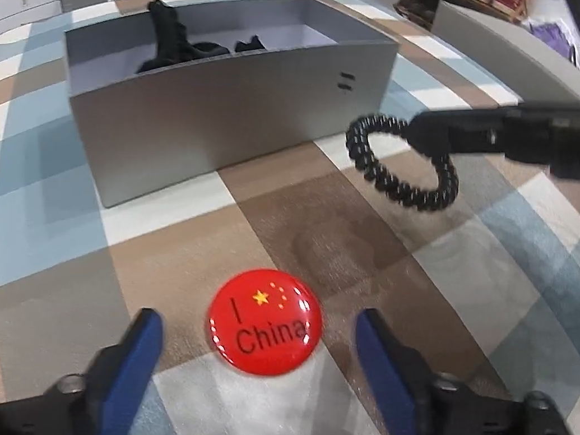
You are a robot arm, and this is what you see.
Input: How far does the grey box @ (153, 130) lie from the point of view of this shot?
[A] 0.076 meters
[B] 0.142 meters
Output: [B]
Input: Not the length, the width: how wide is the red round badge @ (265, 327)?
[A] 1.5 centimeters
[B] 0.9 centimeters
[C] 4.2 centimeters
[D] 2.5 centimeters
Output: [C]
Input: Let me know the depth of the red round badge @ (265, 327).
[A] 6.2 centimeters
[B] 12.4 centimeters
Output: [B]
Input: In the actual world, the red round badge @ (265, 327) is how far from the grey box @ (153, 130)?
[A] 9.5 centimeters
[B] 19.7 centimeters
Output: [A]
